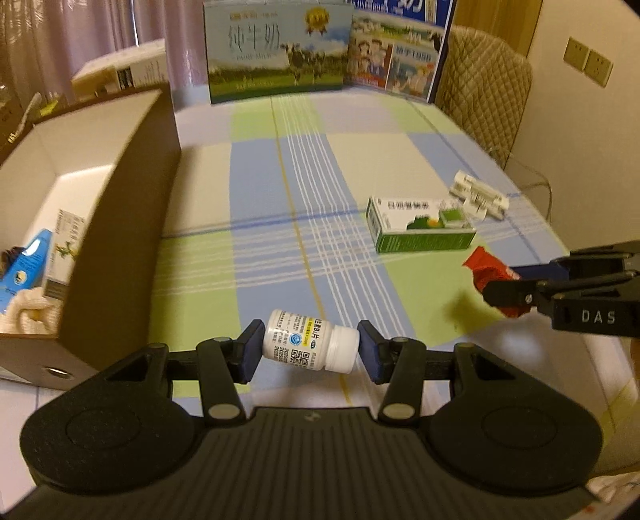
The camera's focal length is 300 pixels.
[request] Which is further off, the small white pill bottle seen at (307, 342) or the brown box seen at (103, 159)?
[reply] brown box
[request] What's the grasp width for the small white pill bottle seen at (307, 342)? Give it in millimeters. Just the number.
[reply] 24
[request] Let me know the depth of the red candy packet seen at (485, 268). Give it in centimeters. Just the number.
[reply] 16.8
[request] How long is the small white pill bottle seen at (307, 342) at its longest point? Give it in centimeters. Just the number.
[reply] 4.2
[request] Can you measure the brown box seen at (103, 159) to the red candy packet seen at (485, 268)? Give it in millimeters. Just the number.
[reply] 475
